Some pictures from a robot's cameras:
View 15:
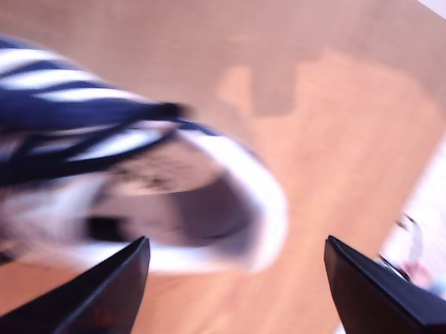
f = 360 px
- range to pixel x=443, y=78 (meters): 0.275
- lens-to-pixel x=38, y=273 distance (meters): 0.254
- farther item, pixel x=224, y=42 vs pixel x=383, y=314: pixel x=224, y=42
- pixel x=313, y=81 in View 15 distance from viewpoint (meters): 0.265
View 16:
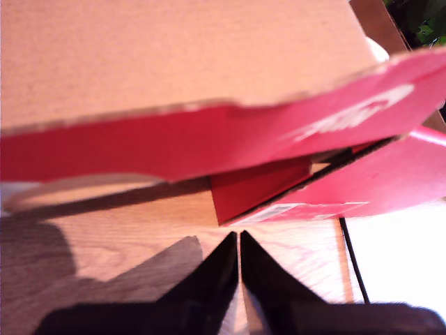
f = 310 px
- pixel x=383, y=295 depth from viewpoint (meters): 0.259
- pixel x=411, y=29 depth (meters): 0.614
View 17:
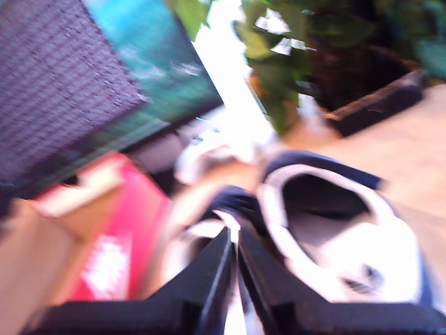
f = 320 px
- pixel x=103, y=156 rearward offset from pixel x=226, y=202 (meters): 0.245
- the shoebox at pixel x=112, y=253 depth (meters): 0.383
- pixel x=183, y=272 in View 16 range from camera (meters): 0.161
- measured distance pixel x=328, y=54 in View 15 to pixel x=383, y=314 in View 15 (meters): 0.215
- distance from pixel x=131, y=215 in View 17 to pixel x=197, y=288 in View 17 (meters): 0.373
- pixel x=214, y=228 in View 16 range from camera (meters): 0.185
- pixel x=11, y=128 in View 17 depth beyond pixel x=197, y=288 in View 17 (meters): 0.454
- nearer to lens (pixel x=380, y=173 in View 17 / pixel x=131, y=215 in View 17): pixel x=380, y=173 in View 17
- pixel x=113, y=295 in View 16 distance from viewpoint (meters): 0.136
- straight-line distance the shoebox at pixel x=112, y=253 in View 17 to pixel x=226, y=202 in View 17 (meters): 0.176
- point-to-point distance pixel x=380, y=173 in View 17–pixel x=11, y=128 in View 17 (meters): 0.557
